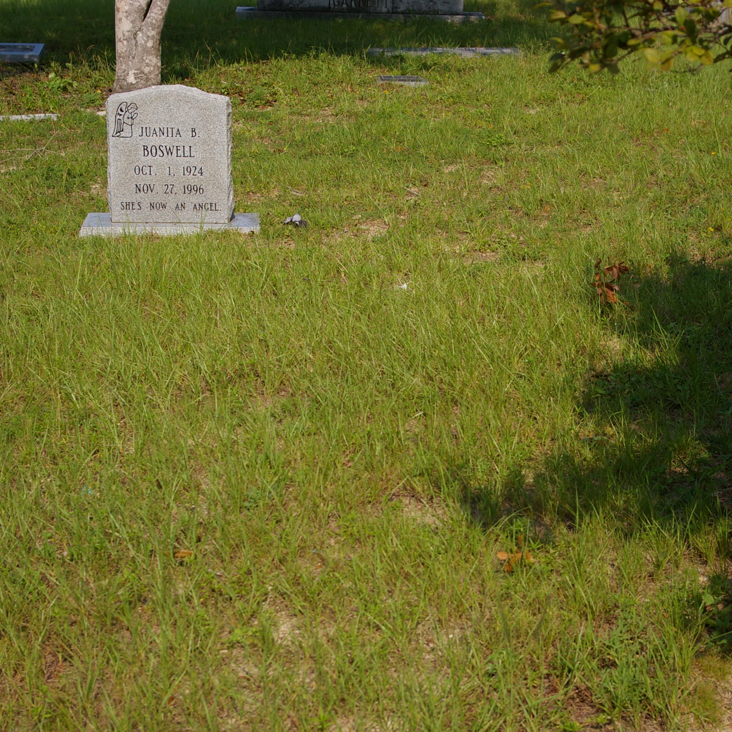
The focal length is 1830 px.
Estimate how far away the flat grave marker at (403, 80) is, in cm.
1161.3
